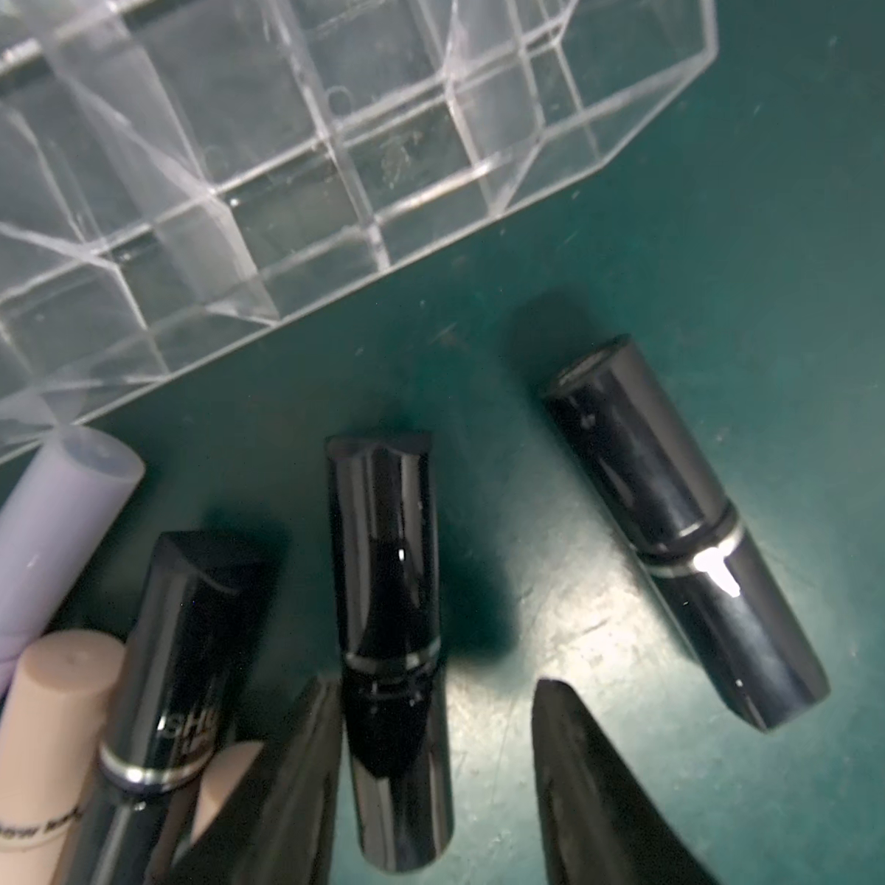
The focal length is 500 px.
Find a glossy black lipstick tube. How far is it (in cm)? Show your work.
Location: (606, 400)
Edges: (643, 564), (735, 508)
Size in pixels = √((735 - 643)² + (564 - 508)²) = 108 px
True size ≈ 1.9 cm
Distance = focal length × true size / size in pixels = 500 × 1.9 / 108 = 8.8 cm
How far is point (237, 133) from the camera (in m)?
0.093
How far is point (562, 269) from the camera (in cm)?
10.0
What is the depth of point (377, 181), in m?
0.096
